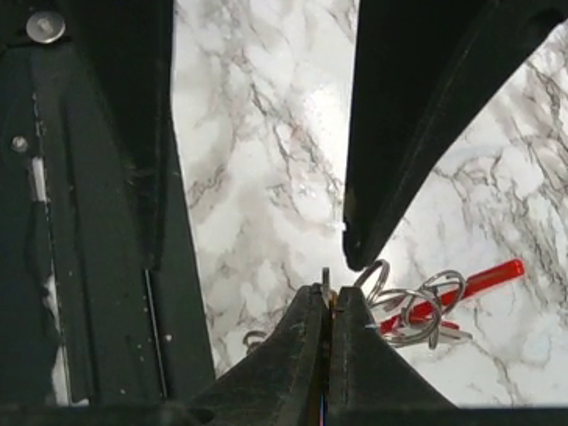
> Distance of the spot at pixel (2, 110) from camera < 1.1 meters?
yes
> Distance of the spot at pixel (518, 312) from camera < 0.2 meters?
no
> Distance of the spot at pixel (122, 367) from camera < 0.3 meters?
no
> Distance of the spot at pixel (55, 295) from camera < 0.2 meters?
no
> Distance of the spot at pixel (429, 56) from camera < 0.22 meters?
yes
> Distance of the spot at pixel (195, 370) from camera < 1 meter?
yes
